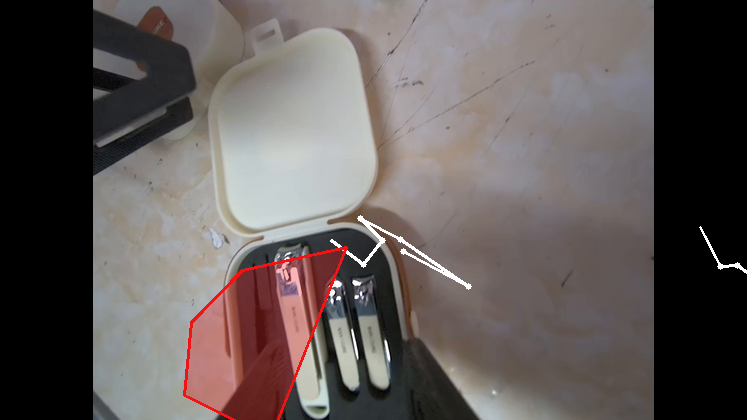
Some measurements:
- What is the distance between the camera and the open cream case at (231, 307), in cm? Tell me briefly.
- Approximately 16 centimetres.
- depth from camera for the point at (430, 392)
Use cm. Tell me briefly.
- Estimated at 8 centimetres.
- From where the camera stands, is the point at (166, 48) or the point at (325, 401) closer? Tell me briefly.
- Should be the point at (166, 48).
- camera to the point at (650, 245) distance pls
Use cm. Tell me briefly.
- Roughly 14 centimetres.
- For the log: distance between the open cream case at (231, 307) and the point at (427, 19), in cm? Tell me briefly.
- 20 centimetres
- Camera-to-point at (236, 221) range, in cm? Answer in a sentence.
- The point at (236, 221) sits about 18 centimetres away.
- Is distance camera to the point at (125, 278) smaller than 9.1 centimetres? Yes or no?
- no
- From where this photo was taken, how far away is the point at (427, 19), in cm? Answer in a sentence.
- It's roughly 17 centimetres from the lens.
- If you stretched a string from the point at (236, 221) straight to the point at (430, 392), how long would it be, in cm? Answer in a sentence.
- I'd say 15 centimetres.
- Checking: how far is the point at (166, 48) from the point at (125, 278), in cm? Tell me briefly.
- 20 centimetres
